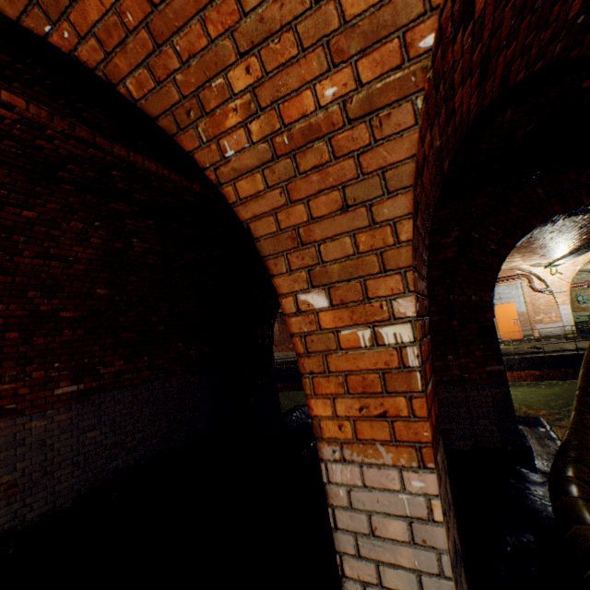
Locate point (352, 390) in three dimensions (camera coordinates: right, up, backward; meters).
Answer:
(0.24, -0.39, -1.22)

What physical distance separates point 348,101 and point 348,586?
190 cm

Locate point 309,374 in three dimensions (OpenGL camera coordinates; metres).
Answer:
(0.06, -0.36, -1.31)

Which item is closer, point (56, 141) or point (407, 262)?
point (407, 262)

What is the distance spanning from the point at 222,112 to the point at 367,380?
4.11 feet

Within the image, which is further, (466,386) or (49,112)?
(466,386)

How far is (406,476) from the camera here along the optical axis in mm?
1122

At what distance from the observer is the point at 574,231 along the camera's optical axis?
30.0 feet

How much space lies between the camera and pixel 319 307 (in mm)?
1273

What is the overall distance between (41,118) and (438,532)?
3541 millimetres

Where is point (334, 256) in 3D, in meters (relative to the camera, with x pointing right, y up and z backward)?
(0.16, 0.16, -1.22)

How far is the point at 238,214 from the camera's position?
138 centimetres

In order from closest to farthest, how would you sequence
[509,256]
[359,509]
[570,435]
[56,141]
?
[359,509]
[56,141]
[570,435]
[509,256]

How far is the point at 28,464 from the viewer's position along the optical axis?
384 cm

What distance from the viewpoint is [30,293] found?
388 cm

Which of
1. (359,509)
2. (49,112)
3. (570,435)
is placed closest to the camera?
(359,509)

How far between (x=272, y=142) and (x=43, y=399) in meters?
4.90

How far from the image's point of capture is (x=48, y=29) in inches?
49.3

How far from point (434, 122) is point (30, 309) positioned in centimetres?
500

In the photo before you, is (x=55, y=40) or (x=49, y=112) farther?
(x=49, y=112)

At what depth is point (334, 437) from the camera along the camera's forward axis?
1.26 metres

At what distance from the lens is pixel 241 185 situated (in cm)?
133

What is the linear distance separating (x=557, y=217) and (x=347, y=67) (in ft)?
18.7
